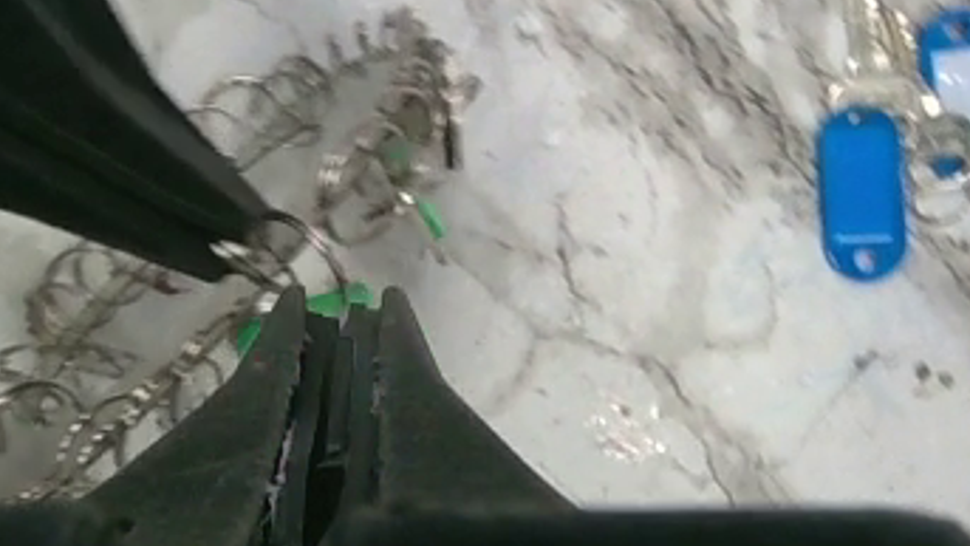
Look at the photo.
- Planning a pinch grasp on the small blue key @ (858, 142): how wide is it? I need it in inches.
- 0.9 inches
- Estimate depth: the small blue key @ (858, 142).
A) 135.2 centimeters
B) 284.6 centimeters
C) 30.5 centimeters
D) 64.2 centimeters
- C)
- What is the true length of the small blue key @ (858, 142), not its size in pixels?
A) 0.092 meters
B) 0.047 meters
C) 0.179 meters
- B)
